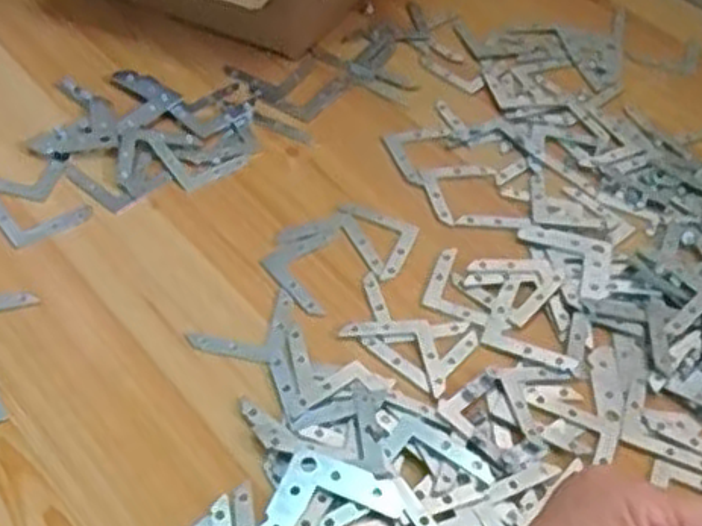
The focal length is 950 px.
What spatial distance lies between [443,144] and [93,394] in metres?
0.257

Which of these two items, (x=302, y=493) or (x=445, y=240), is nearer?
(x=302, y=493)

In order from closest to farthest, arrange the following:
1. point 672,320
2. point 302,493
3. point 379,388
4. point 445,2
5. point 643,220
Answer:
point 302,493, point 379,388, point 672,320, point 643,220, point 445,2

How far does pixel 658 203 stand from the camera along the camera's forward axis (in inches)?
20.78

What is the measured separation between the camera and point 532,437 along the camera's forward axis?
401mm

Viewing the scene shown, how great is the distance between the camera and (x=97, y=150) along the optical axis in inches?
19.67

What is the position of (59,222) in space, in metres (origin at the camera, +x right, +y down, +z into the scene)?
(-0.145, -0.020, 0.461)

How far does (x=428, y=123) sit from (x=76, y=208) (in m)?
0.213

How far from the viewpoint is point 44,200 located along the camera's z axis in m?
0.470

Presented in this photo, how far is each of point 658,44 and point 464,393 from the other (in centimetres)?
35.6

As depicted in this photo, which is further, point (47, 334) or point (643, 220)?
point (643, 220)

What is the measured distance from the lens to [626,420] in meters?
0.416

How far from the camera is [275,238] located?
1.540ft

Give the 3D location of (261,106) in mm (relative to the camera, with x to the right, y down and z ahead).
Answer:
(-52, -90, 543)

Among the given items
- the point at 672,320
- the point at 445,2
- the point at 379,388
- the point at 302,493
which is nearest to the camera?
the point at 302,493

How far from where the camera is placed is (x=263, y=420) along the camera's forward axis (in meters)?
0.386

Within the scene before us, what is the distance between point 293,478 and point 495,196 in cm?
21.9

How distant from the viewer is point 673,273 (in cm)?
48.1

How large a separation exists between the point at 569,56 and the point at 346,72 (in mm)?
150

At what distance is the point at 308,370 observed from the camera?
409mm

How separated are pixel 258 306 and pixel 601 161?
0.749 ft

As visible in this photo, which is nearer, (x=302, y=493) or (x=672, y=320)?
(x=302, y=493)

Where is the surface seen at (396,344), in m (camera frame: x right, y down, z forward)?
(0.020, 0.037, 0.429)
